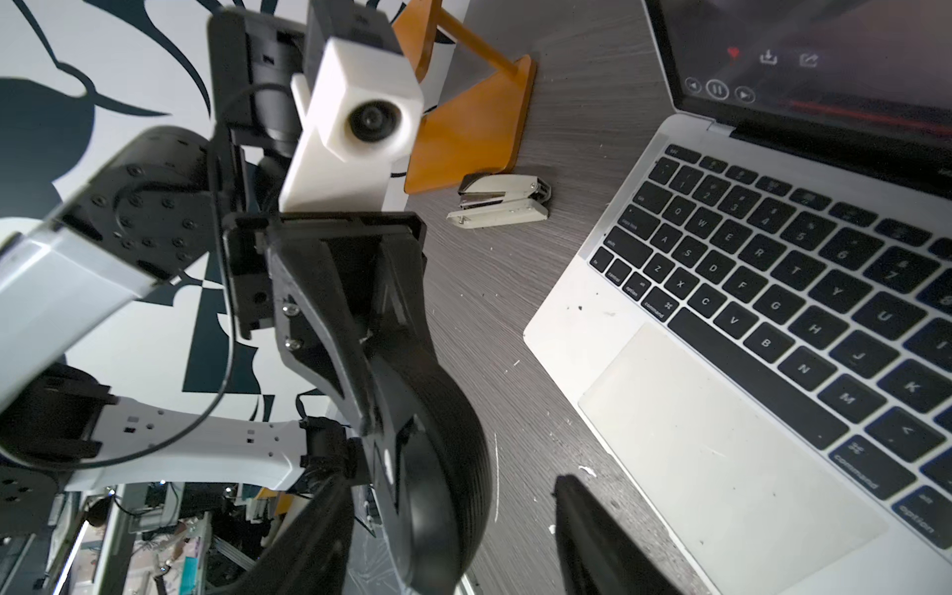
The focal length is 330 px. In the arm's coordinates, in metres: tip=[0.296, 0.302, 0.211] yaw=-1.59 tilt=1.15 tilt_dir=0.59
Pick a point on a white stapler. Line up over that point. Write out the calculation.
White stapler: pixel (502, 201)
Where the gripper would land: (460, 490)
Gap right in the picture ≈ -0.133 m, ignoring height (the point only appears right of the landing spot because of the viewpoint)
Gap up in the picture ≈ 0.251 m
Picture right, in the arm's axes = (cos(yaw), sin(yaw)) = (cos(-1.59), sin(-1.59)) = (-0.019, -1.000)
Picture up, in the arm's axes = (-sin(yaw), cos(yaw)) = (1.000, -0.019)
Move = gap right × picture right + gap up × picture up = -0.133 × (-0.019, -1.000) + 0.251 × (1.000, -0.019) = (0.254, 0.128) m
New position = tip + move = (0.296, 0.302) + (0.254, 0.128) = (0.550, 0.430) m
Distance to move = √(0.254² + 0.128²) = 0.284 m
Lined up to begin with (within 0.02 m)? 0.284 ≥ 0.02, so no
